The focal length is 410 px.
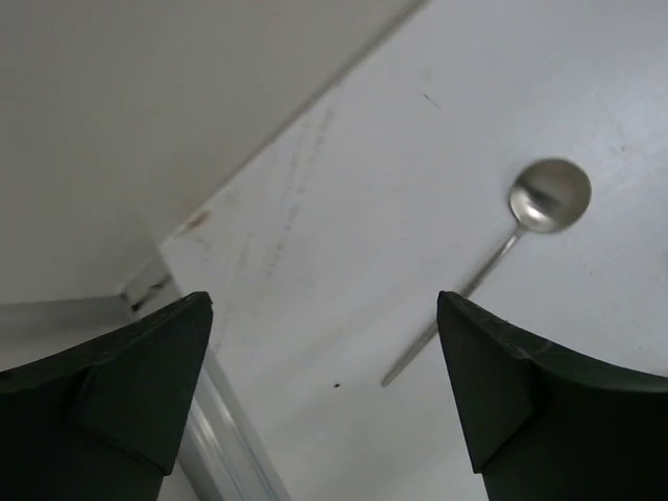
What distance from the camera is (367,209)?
0.336 m

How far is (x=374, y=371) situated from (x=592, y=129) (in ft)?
0.779

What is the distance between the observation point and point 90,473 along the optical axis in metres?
0.078

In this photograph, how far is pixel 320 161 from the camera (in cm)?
35.3

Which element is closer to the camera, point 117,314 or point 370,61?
point 370,61

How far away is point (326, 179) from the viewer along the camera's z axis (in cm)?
35.0

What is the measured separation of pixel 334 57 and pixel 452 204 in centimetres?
14.8

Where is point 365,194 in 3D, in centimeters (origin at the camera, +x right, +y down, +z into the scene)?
(2.4, -5.1, 33.7)

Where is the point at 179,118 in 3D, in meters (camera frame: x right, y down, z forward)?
(-0.110, -0.096, 0.284)

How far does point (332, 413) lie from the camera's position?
0.342m

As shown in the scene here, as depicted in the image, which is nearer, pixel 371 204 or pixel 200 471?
pixel 371 204

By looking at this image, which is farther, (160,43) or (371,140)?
(371,140)

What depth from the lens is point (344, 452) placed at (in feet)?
1.108

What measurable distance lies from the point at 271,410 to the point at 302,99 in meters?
0.273

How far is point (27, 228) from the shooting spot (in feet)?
0.953

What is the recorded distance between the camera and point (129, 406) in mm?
93

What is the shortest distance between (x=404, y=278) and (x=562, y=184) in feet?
0.428
